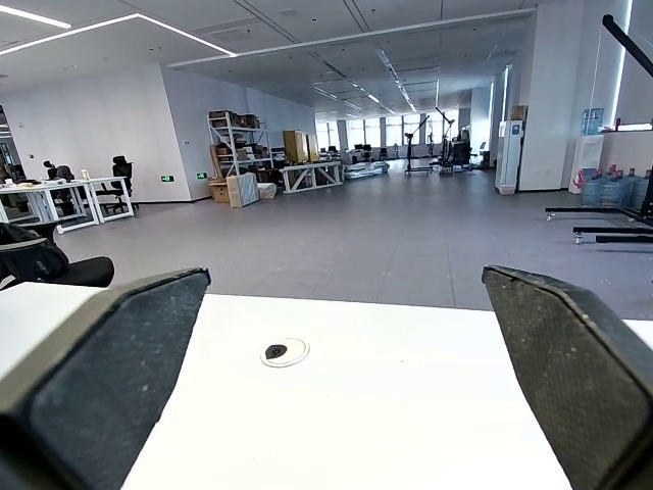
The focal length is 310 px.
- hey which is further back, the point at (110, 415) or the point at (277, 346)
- the point at (277, 346)
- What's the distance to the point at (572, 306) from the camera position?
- ~6 cm
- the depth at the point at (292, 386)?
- ~33 cm
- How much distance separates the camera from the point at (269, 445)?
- ~27 cm
